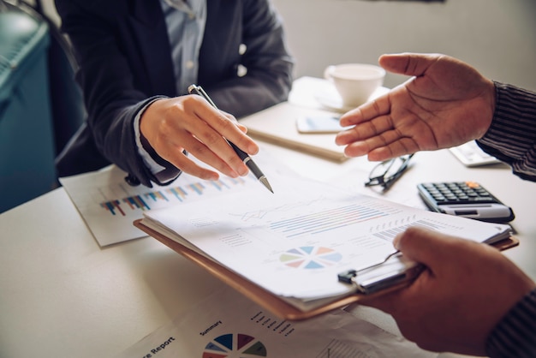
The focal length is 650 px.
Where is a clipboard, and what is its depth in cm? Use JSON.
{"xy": [277, 301], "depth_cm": 52.6}
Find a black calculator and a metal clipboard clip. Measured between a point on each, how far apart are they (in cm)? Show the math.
Black calculator: at (465, 201), depth ~ 71.7 cm
Metal clipboard clip: at (382, 274), depth ~ 54.5 cm
Difference across the image ~ 13.4 cm
Depth difference = 71.7 - 54.5 = 17.2 cm
Distance = sqrt(difference across the image**2 + depth difference**2) = sqrt(13.4**2 + 17.2**2) = 21.8 cm
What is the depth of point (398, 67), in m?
0.785
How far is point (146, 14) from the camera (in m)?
0.955
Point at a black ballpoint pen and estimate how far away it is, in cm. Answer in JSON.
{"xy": [233, 146], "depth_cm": 69.5}
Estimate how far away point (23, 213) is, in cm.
74.8
